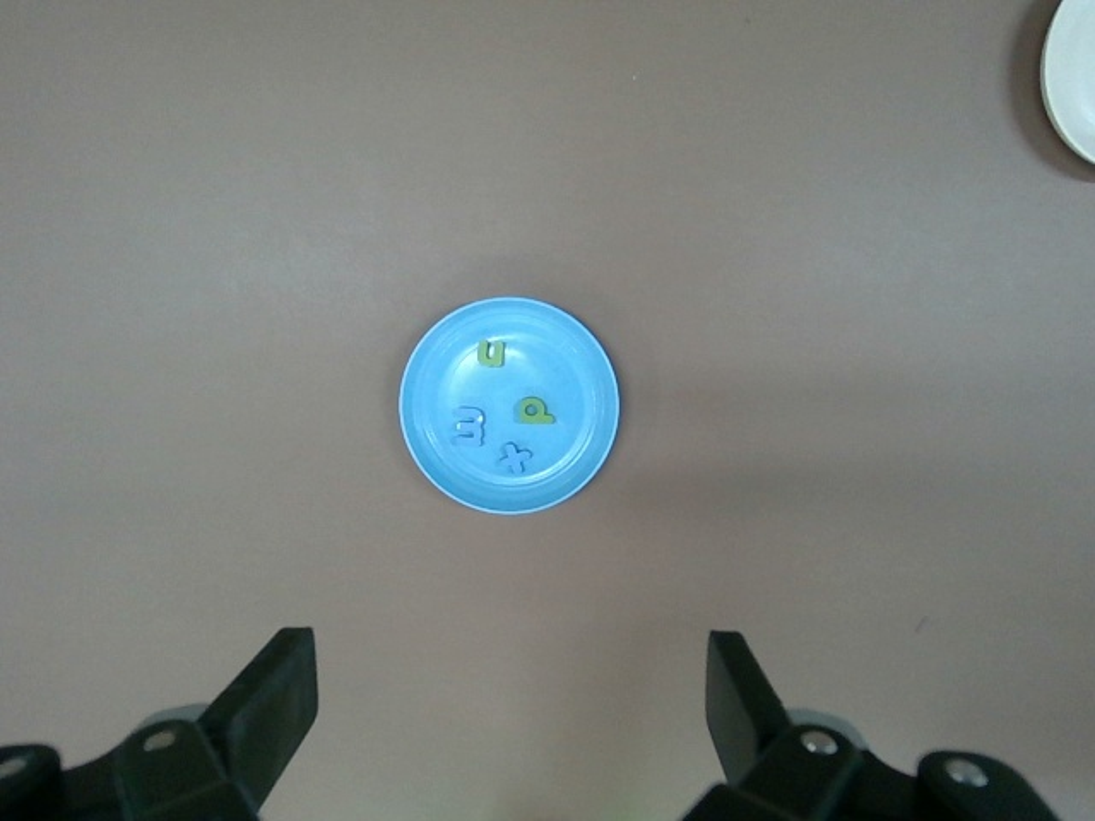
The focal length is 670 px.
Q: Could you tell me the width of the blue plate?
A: Measured across, the blue plate comes to 19.9 centimetres.
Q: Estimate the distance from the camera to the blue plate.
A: The blue plate lies at roughly 62.3 centimetres from the camera.
